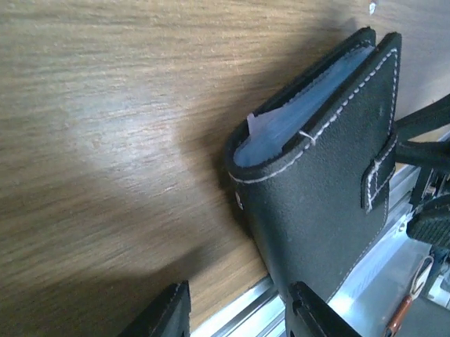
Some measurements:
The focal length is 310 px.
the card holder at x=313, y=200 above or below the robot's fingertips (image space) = above
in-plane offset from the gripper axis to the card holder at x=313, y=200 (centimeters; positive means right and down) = (2, -3)
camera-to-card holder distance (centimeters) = 9
